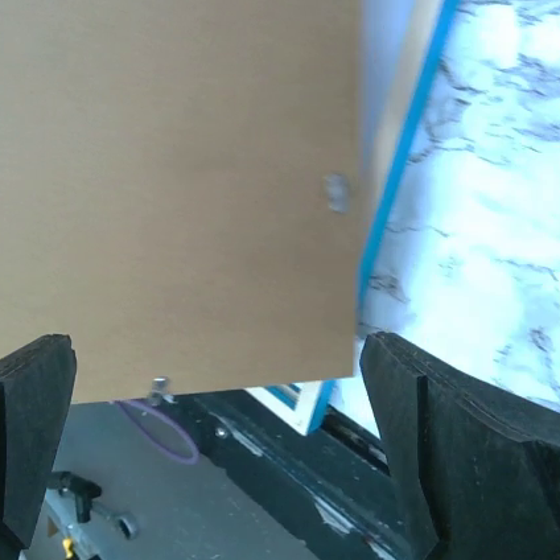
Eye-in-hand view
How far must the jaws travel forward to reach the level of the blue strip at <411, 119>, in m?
0.173

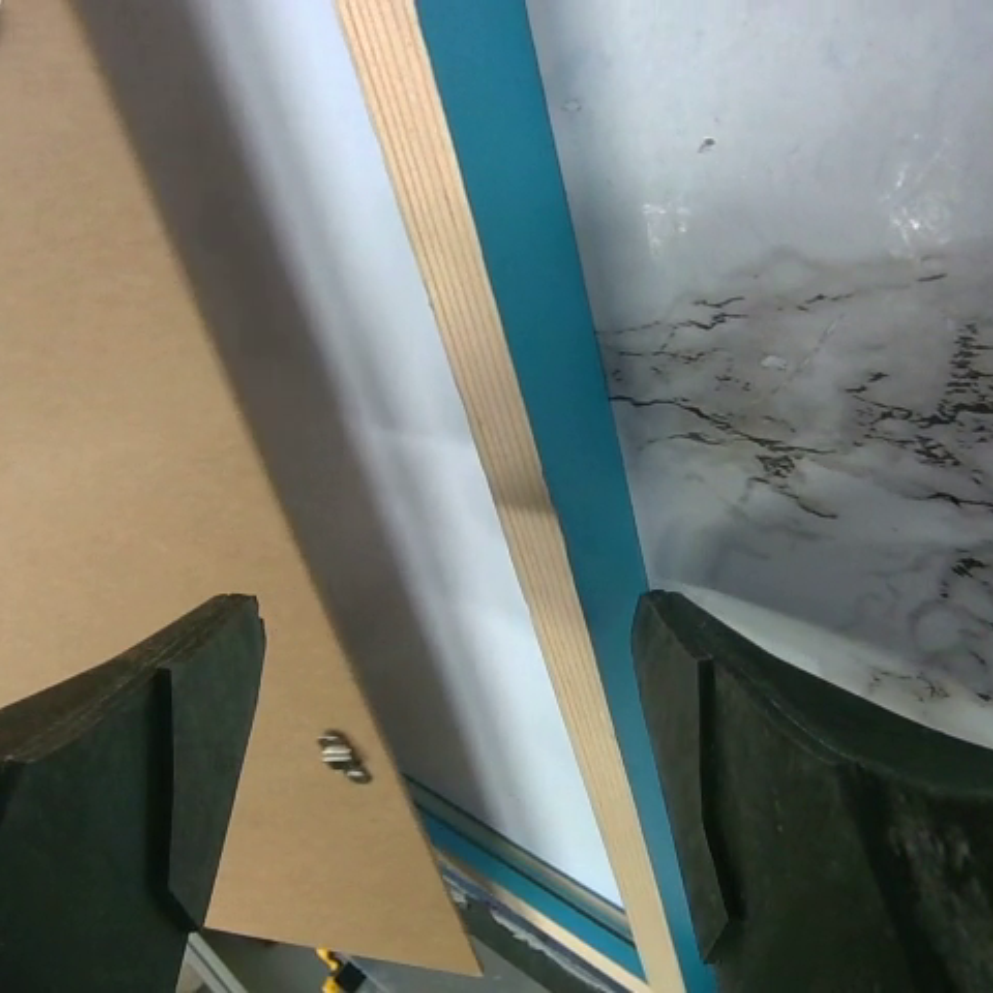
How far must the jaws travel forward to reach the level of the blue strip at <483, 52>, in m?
0.033

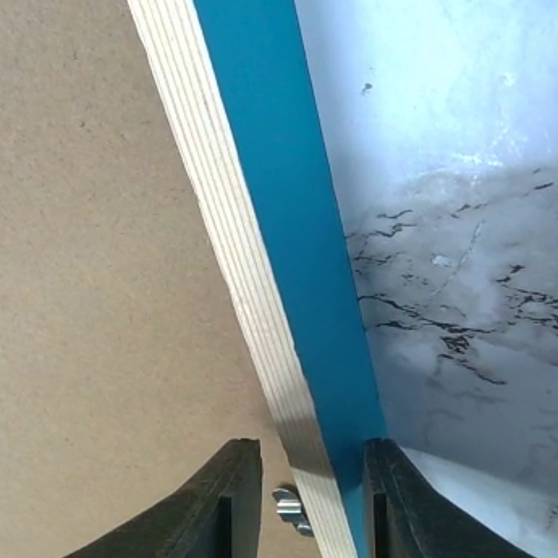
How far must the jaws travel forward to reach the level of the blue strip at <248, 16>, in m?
0.022

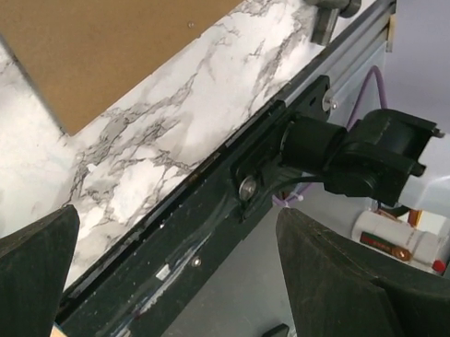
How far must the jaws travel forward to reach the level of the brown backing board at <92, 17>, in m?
0.125

